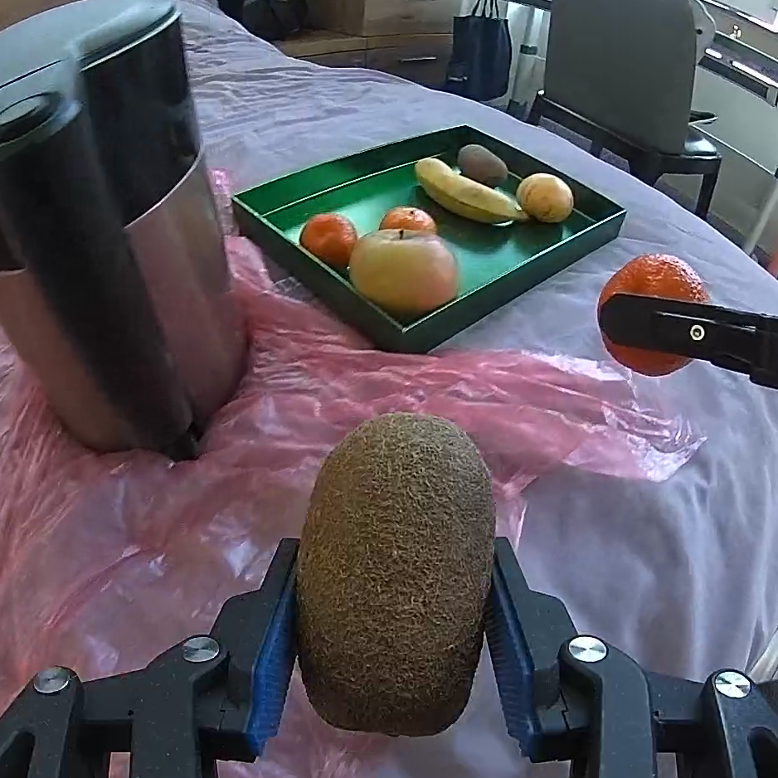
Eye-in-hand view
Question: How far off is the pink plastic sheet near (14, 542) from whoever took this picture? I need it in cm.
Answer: Approx. 22.7 cm

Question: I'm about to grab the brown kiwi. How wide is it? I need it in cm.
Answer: Approx. 3.9 cm

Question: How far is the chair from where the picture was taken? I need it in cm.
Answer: Approx. 84.3 cm

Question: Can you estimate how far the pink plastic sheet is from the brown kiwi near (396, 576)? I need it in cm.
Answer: Approx. 25.7 cm

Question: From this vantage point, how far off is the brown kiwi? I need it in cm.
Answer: Approx. 9.0 cm

